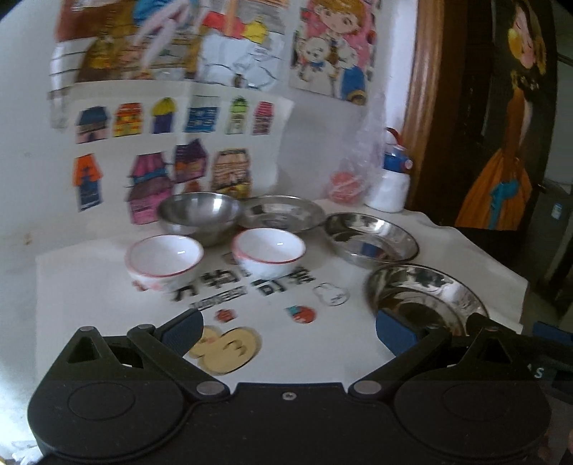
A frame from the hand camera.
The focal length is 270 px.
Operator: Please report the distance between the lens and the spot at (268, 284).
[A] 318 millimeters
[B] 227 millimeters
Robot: [A]
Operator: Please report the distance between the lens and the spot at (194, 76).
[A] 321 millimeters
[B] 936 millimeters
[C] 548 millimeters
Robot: [A]
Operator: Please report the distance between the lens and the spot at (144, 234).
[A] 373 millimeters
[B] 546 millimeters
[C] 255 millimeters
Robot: [A]
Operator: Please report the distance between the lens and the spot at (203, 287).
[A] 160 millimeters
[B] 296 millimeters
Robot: [B]
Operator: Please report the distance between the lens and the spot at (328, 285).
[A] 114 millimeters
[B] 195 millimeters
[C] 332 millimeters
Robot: [C]
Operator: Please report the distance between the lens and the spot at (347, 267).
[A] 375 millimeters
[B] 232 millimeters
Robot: [A]
